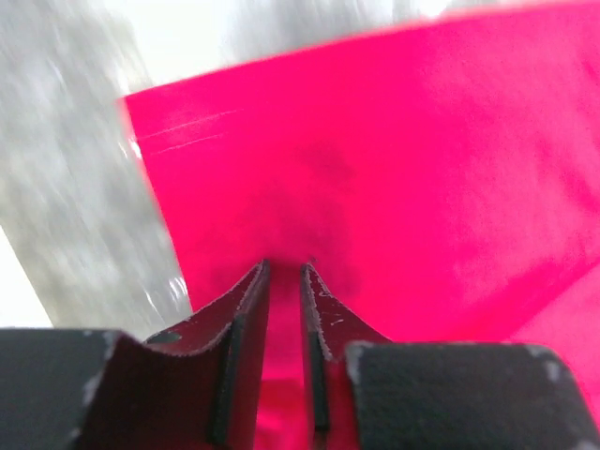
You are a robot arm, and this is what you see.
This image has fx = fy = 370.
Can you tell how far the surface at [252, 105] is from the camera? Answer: Roughly 13 cm.
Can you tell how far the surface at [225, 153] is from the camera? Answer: Roughly 14 cm.
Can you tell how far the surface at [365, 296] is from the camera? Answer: Roughly 16 cm.
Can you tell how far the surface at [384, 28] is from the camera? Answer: Roughly 13 cm.
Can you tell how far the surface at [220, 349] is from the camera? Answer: Roughly 7 cm.
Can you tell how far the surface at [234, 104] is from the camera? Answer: Roughly 13 cm.
